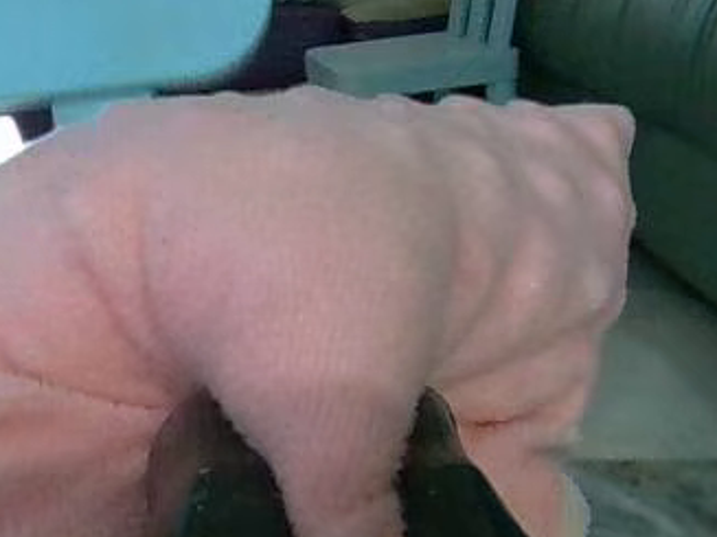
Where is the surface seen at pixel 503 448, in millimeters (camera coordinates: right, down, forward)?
(20, 26, 127)

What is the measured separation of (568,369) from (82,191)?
0.07m

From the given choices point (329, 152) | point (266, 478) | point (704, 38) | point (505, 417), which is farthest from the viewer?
point (704, 38)

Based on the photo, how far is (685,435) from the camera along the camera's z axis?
0.98 meters

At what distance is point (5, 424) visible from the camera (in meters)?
0.10

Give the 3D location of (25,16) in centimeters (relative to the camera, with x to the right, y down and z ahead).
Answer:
(-14.3, -10.8, 37.8)

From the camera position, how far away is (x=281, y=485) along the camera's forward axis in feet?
0.22

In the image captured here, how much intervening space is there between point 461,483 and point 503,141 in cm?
8.3

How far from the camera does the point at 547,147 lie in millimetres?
148

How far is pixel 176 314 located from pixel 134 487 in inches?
0.83

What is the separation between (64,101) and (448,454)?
0.36m

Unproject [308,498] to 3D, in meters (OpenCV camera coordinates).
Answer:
(-0.004, 0.017, 0.066)

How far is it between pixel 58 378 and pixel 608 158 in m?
0.10

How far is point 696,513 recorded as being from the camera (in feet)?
2.90

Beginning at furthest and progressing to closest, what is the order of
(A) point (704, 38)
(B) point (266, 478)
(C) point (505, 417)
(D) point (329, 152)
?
(A) point (704, 38), (C) point (505, 417), (D) point (329, 152), (B) point (266, 478)

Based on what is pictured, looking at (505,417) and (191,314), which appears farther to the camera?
(505,417)

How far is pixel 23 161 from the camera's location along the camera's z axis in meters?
0.11

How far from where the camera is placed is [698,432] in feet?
3.22

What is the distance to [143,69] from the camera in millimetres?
392

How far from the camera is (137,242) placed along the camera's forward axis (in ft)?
0.30

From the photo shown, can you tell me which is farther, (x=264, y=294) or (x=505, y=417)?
(x=505, y=417)

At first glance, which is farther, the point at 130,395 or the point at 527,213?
the point at 527,213

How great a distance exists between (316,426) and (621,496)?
898mm
